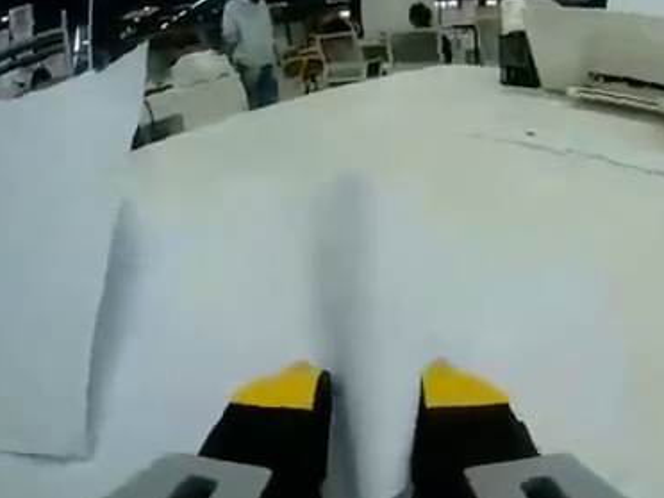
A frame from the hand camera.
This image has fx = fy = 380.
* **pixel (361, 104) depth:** 22.5 in
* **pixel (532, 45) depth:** 18.8 in
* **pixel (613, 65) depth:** 16.2 in
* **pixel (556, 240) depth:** 7.2 in
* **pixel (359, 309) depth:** 6.6 in
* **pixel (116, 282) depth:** 8.5 in
